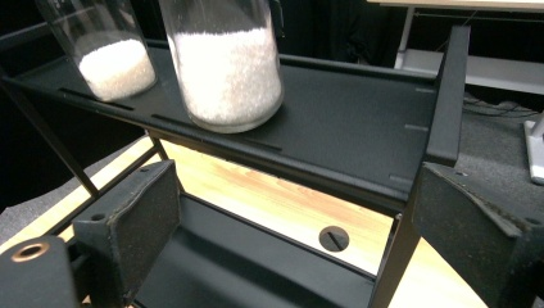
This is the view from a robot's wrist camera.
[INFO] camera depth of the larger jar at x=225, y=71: 0.14 m
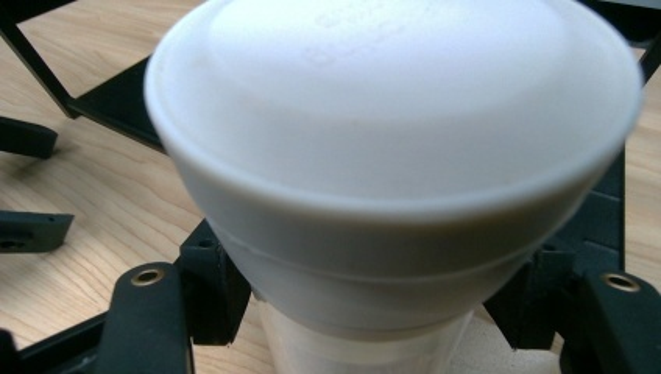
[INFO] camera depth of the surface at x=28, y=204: 0.19 m
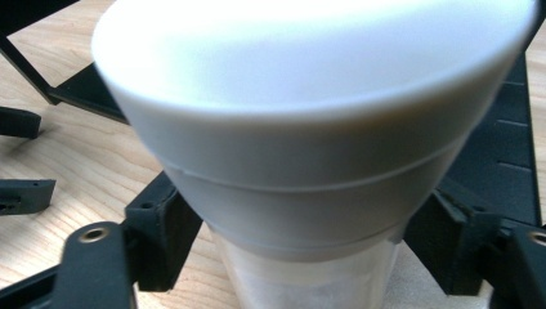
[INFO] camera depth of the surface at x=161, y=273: 0.07 m
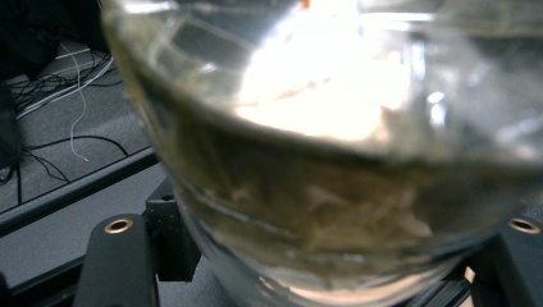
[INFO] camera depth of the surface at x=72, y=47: 2.02 m
